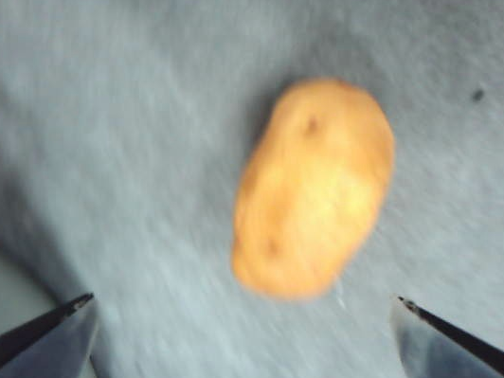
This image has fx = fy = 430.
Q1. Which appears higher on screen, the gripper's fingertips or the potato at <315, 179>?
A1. the potato at <315, 179>

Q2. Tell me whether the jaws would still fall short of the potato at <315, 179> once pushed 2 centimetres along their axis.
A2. yep

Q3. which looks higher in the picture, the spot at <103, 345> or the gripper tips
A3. the gripper tips

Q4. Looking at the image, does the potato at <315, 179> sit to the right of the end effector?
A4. yep

